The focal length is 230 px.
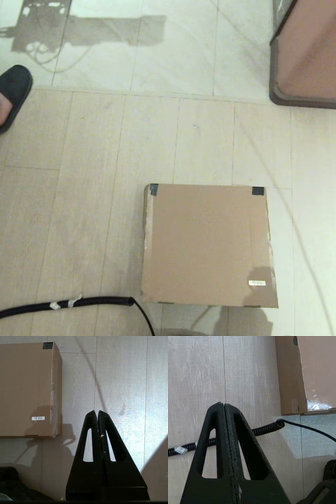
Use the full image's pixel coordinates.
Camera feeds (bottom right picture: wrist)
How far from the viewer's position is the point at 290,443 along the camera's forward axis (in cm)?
67.8

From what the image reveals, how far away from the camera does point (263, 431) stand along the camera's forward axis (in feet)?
1.971

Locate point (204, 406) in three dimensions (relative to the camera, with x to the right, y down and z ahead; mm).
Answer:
(-133, -39, 614)

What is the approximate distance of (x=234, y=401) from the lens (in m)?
0.631

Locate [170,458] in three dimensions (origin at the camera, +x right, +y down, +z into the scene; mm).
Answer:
(-232, 111, 609)

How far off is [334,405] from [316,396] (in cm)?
4.1

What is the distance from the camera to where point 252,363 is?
0.632 m

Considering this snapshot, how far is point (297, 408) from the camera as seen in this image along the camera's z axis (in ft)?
1.833

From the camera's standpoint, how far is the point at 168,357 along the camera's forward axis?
0.599 metres

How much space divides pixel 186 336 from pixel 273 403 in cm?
31.0

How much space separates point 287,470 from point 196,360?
40.2cm

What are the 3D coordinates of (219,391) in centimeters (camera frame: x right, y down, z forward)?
(-9.2, -7.8, 62.0)

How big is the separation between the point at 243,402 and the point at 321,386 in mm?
202

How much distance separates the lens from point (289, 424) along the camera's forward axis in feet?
2.225

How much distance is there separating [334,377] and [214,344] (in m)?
0.313

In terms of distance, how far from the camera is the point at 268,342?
0.643 metres

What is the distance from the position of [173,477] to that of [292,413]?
1.204 feet

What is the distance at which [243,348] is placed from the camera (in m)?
0.628
